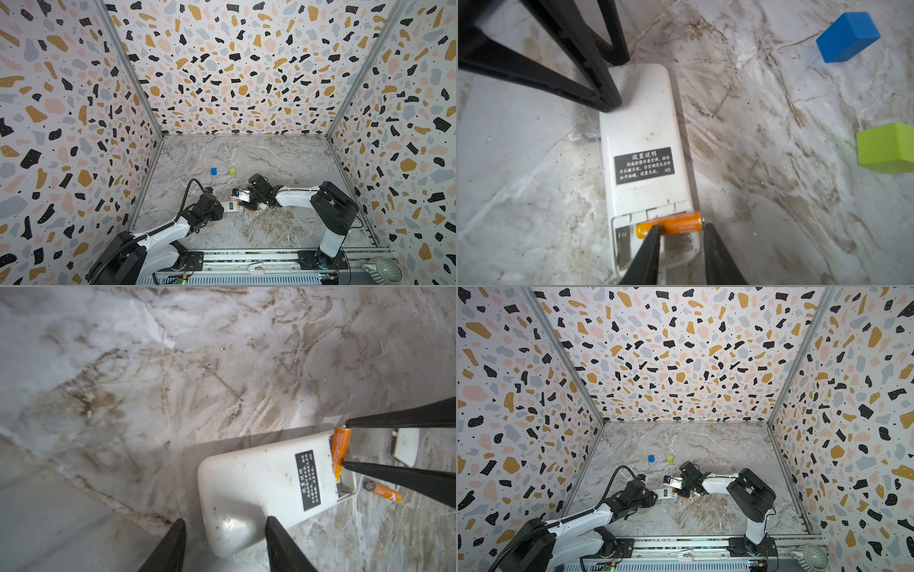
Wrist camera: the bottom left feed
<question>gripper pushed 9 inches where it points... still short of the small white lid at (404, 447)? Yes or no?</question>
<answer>no</answer>
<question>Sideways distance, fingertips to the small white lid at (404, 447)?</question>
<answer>8.0 inches right</answer>
